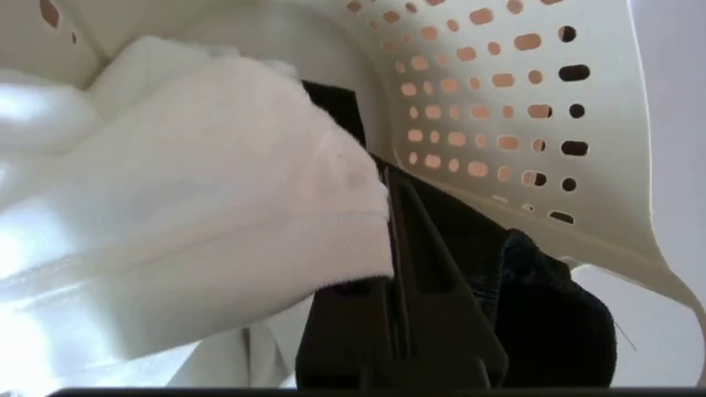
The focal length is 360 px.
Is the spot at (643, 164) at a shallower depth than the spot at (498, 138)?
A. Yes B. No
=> A. Yes
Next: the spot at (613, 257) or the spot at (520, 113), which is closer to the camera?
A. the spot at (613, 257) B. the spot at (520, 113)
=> A. the spot at (613, 257)
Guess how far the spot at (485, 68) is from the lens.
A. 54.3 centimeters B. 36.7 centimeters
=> B. 36.7 centimeters
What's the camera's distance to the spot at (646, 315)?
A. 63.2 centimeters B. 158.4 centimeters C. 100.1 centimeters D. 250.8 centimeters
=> A. 63.2 centimeters
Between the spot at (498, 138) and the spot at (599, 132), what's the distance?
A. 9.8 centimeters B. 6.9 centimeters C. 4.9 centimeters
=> A. 9.8 centimeters
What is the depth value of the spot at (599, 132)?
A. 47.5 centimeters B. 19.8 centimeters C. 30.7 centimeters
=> C. 30.7 centimeters
